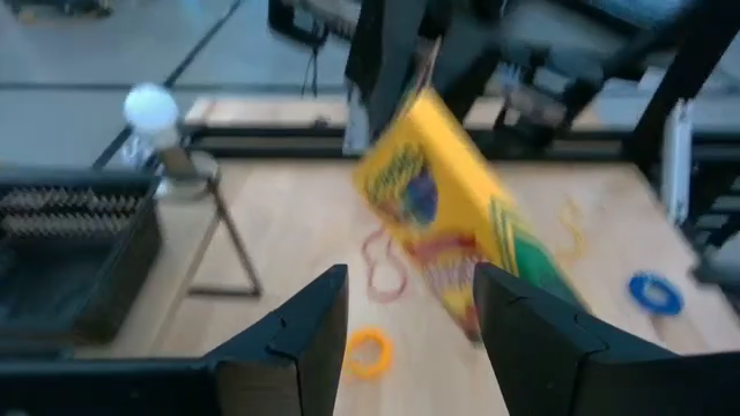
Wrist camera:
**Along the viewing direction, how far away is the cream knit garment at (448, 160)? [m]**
I can't spot any cream knit garment.

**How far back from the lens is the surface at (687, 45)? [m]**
0.437 m

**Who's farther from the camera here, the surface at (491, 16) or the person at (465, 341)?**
This image doesn't seem to have a person in it.

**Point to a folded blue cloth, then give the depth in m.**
There isn't a folded blue cloth in this view.

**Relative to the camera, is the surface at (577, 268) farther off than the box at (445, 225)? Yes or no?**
yes

